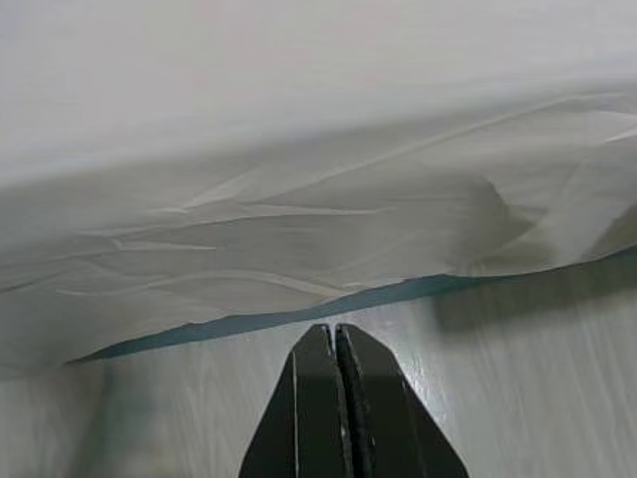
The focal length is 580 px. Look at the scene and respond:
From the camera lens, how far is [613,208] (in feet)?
1.273

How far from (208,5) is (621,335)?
2.149 feet

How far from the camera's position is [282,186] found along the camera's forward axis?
0.939ft

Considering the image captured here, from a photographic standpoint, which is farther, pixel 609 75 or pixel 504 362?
pixel 504 362

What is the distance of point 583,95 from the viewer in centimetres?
29.1

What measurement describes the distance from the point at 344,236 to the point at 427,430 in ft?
0.905

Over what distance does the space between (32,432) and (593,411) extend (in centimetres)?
64.5

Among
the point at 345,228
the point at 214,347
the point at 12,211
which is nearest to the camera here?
the point at 12,211

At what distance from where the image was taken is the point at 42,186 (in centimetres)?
25.4

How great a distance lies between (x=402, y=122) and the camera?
0.278m

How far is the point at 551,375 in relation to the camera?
2.264 ft

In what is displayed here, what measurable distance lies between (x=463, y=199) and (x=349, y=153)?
0.088 metres

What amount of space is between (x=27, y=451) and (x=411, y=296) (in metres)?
0.474

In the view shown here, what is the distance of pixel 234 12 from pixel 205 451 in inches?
19.53

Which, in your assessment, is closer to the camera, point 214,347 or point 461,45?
point 461,45

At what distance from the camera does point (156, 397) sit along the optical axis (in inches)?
25.20

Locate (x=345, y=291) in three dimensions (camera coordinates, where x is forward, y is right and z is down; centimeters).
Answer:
(44.9, 2.0, 4.1)

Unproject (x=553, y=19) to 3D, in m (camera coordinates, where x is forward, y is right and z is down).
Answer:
(0.297, 0.116, -0.109)

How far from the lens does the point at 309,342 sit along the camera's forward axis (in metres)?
0.097

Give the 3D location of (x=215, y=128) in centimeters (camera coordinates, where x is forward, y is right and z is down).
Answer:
(26.5, -4.8, -5.1)

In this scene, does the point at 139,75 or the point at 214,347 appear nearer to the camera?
the point at 139,75

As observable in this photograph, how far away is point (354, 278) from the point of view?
427 mm

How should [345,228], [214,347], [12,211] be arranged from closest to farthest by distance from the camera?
[12,211] < [345,228] < [214,347]
